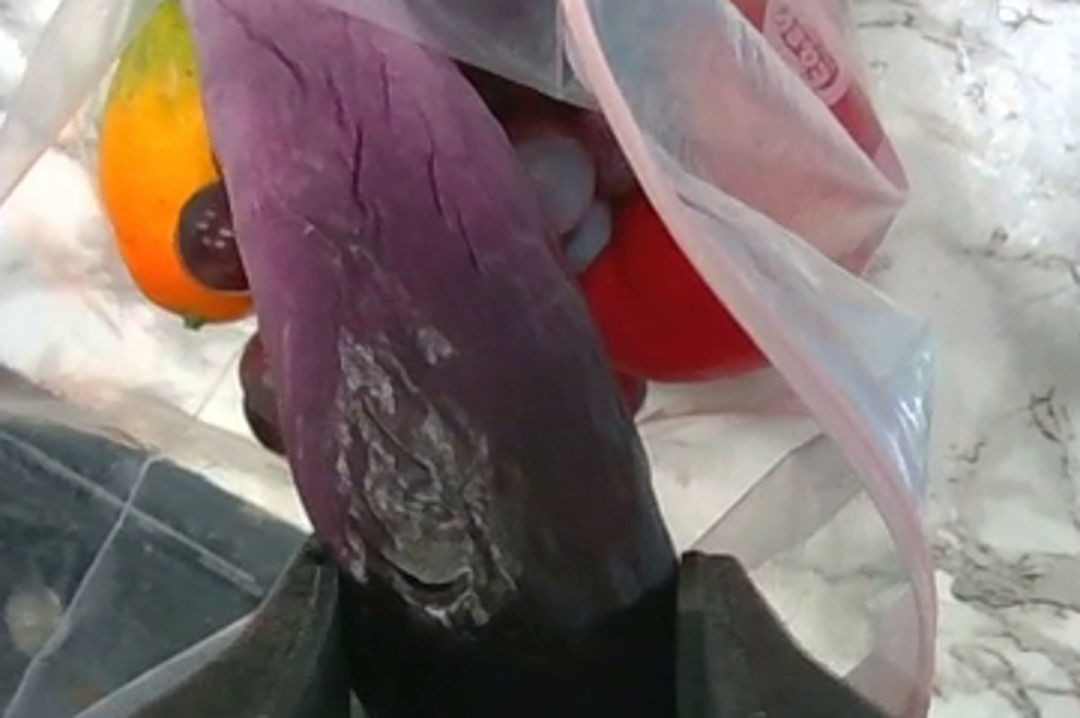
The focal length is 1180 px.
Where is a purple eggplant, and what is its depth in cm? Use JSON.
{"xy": [456, 423], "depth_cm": 13.0}
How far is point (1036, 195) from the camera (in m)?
0.294
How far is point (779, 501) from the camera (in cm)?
32.2
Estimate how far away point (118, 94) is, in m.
0.248
